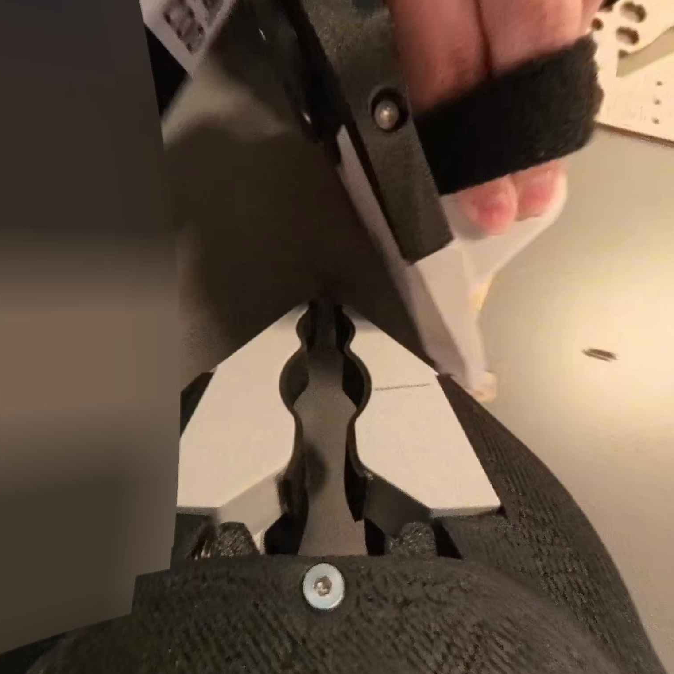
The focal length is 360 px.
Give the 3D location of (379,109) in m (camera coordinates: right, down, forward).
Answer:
(0.010, -0.054, 0.085)

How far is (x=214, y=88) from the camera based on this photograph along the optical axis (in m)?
0.170

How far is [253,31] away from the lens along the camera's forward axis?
178 millimetres

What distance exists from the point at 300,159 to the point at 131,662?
17.6 centimetres

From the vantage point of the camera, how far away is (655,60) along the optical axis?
196 millimetres

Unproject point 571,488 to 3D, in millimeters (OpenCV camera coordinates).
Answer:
(99, 64, 154)

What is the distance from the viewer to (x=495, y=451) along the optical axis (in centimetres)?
7.5

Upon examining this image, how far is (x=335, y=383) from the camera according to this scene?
152 millimetres

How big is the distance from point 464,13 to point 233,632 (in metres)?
0.129

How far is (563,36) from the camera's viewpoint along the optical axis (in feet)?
0.265

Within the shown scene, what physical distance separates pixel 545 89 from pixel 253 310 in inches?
4.67

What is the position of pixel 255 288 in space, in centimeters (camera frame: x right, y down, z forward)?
(-3.6, -2.1, 15.5)

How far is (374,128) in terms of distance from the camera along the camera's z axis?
84mm

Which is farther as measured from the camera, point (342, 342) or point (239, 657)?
point (342, 342)

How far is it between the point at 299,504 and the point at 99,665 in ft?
0.341

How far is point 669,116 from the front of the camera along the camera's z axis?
0.186 meters

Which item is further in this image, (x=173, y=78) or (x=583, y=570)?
(x=173, y=78)

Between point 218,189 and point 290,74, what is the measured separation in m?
0.073

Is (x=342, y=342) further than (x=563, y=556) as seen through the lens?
Yes

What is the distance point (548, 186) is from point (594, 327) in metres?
0.090

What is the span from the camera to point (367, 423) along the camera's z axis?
8.1 cm
